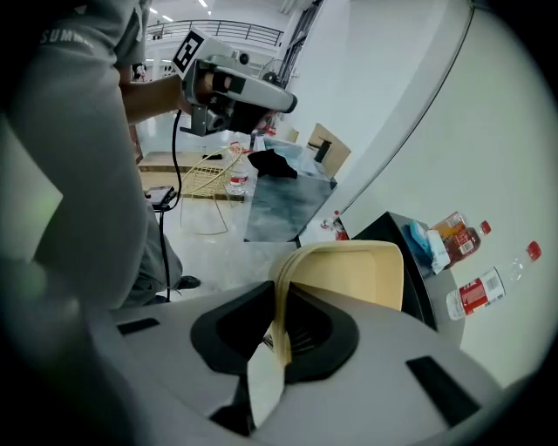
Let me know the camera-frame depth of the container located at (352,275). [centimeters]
Depth: 15 cm.
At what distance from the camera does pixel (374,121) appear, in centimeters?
55 cm, roughly.
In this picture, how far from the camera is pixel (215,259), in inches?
It's about 42 in away.
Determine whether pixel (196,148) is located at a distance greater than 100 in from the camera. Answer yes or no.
no
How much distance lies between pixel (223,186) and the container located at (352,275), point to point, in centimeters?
I'd say 151 cm.
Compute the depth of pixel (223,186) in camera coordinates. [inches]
It's 55 in away.
